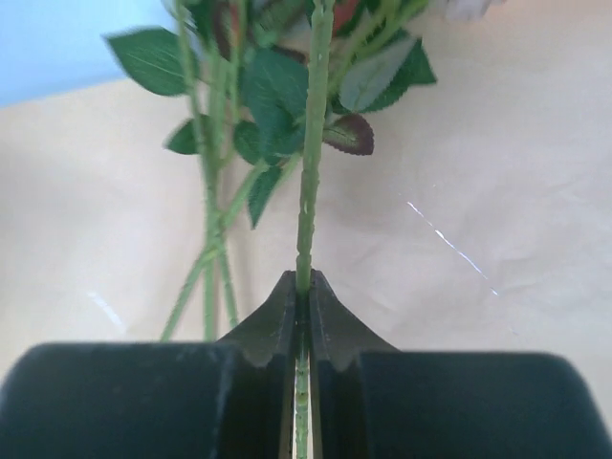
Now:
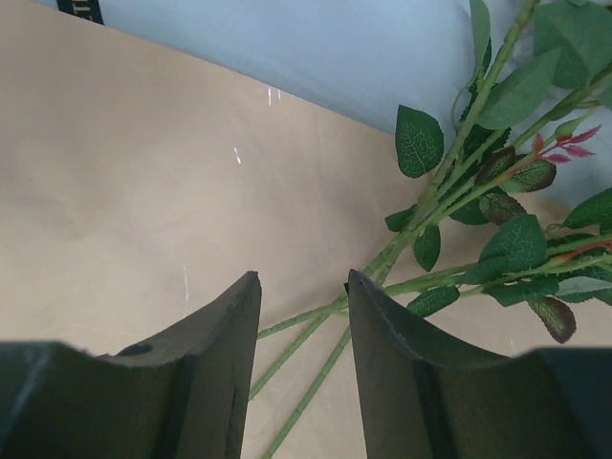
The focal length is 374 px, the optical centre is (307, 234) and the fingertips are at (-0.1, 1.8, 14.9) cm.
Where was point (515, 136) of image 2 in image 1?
out of view
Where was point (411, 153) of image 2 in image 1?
[160, 74]
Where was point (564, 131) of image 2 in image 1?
out of view
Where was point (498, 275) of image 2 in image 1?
[291, 129]
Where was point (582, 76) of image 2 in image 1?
out of view
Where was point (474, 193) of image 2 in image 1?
[232, 66]
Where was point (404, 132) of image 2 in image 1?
[135, 60]
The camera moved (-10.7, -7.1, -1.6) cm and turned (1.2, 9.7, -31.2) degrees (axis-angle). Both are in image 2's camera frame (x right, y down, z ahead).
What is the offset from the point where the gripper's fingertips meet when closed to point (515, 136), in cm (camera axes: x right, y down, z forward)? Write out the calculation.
Match in image 1: out of view, so can't triangulate
Depth ≈ 19.4 cm
Right of the camera ≈ 10.9 cm
Down from the camera ≈ -5.2 cm
From the fingertips = (right, down, depth) − fingertips = (10.9, -5.2, 19.4) − (-0.1, 1.8, 14.9) = (11.0, -7.0, 4.5) cm
Is that point where the fingertips would close? no
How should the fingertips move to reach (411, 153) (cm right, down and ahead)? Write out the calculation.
Match in image 1: (160, 74)
Lens distortion: small
With the camera's turn undone = (160, 74) rotated by (-1.2, -9.7, 31.2) degrees = (198, 1)
Disparity in x = 198 − 411 = -213 px
Pixels from centre = 198 − 307 = -109 px
Depth = (focal length × move right − pixels from centre × move ahead) ÷ disparity = (374 × (-10.7) − (-109) × (-1.6)) ÷ (-213) = (-4001.8 − 174.4) ÷ (-213) = -4176.2 ÷ (-213) = 19.6 cm
Right of the camera = (x − centre x) × depth ÷ focal length = (411 − 307) × 19.6 ÷ 374 = 5.5 cm
Down from the camera = (y − centre y) × depth ÷ focal length = (153 − 234) × 19.6 ÷ 374 = -4.2 cm
From the fingertips = (right, down, depth) − fingertips = (5.5, -4.2, 19.6) − (-0.1, 1.8, 14.9) = (5.6, -6.0, 4.7) cm
Is that point where the fingertips would close? no
